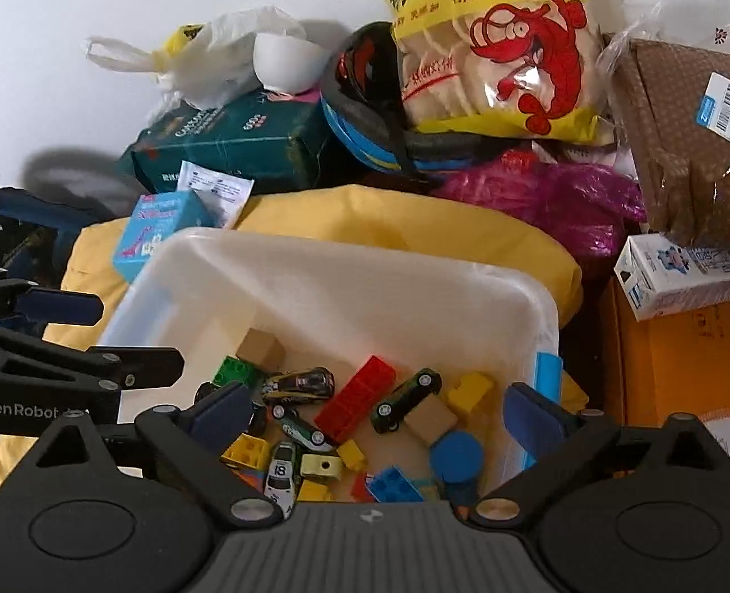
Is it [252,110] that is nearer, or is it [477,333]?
[477,333]

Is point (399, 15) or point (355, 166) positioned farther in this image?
point (355, 166)

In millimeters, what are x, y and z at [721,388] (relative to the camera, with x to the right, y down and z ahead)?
(232, 62, 194)

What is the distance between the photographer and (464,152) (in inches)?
14.86

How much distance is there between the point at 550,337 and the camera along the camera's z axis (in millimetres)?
190

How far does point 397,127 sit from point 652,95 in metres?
0.235

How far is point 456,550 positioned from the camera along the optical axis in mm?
48

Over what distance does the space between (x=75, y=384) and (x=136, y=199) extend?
0.943m

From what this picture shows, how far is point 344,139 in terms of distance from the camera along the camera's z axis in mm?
416

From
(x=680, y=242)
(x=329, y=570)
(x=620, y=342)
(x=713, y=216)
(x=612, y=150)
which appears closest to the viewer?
(x=329, y=570)

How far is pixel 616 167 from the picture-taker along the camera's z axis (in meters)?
0.318

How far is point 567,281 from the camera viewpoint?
27.7 centimetres

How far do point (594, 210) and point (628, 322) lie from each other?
0.115 m

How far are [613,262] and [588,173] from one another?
0.284 feet

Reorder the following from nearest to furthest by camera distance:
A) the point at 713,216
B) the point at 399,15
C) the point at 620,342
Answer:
the point at 713,216, the point at 620,342, the point at 399,15

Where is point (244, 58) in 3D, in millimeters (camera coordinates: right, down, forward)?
(-150, -289, 435)

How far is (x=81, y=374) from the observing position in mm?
115

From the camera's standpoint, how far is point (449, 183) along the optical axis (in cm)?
40.9

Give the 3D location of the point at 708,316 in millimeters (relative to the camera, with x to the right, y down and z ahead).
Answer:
(245, 16, 224)

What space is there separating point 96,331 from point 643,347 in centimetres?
51.0

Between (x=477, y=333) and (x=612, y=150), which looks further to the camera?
(x=612, y=150)

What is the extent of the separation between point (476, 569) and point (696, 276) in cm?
26.0

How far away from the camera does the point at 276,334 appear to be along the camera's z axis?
34.8cm
